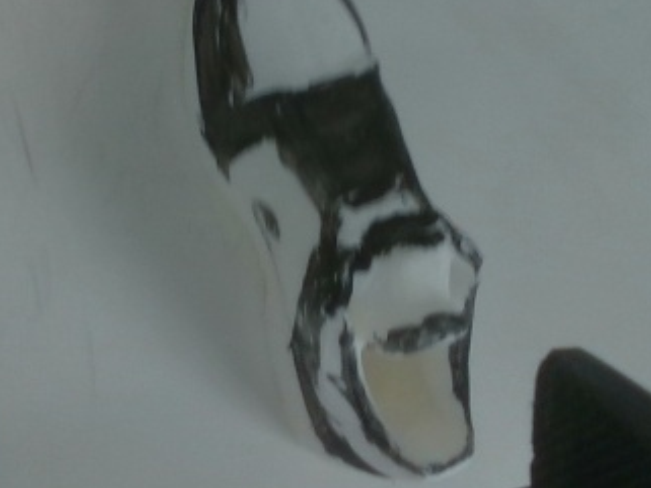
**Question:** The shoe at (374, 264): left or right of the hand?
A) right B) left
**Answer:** A)

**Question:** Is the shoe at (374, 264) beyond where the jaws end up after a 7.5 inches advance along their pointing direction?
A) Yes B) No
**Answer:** B)

